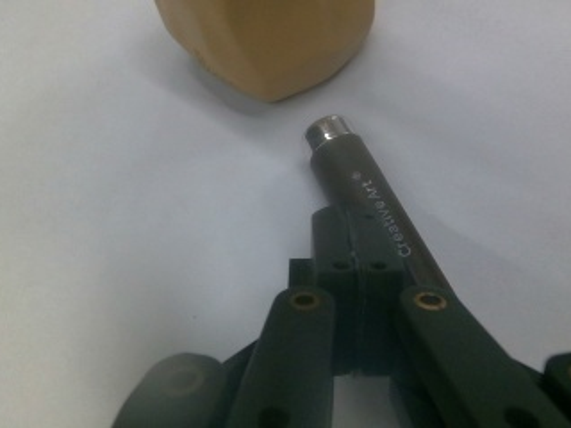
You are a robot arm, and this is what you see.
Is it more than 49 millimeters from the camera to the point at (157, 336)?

yes

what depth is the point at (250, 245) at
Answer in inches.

It's roughly 5.0 inches from the lens.

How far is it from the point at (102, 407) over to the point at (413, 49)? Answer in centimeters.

Close to 16.2 centimeters.

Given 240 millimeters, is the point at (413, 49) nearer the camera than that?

yes

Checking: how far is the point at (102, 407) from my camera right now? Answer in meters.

About 0.116 meters from the camera.

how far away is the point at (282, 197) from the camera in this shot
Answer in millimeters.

Estimated at 132 millimeters.

